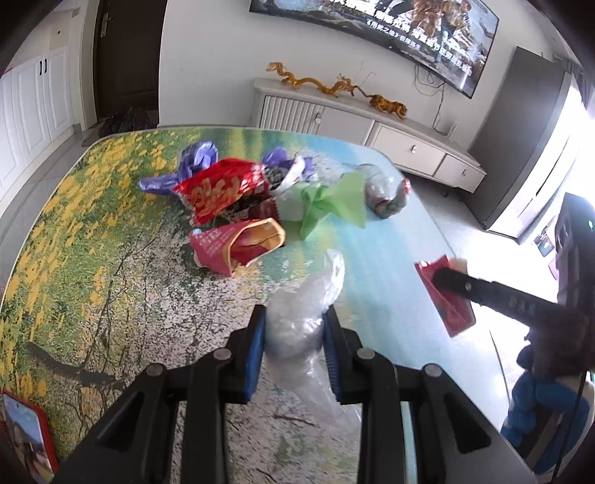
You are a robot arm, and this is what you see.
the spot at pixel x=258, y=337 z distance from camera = 0.088 m.
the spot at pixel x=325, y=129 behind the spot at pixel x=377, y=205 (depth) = 0.768 m.
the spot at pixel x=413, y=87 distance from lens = 1.058 m.
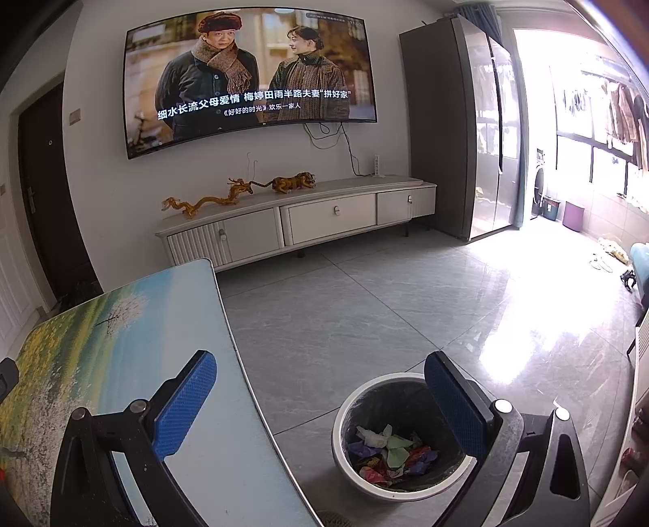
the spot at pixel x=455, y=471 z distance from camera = 0.249 m.
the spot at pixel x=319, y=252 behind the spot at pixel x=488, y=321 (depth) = 0.677 m.
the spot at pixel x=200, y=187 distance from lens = 1.208 m.
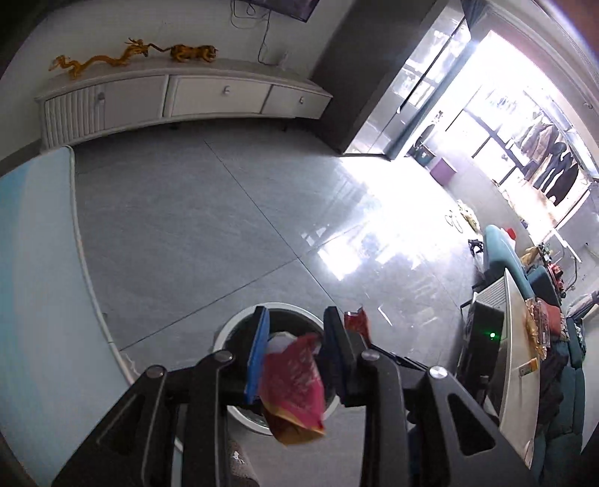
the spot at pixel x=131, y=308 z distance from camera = 0.504 m.
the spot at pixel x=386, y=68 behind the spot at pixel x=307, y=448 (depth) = 0.606 m.
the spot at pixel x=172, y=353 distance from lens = 0.496 m.
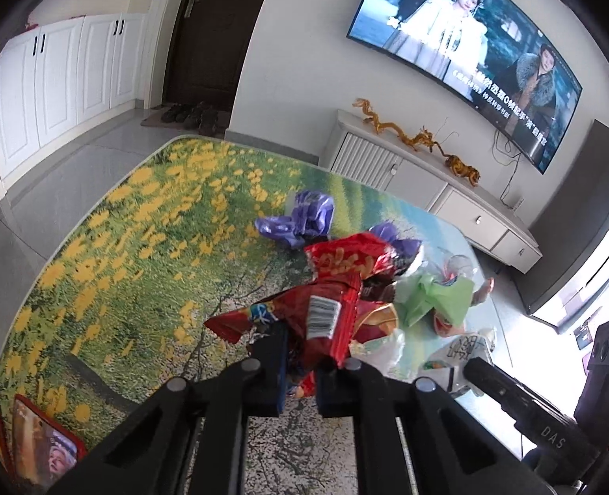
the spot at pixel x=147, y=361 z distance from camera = 0.128 m.
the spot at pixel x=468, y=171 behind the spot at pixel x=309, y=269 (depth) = 0.883 m.
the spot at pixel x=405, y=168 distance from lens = 1.043 m.
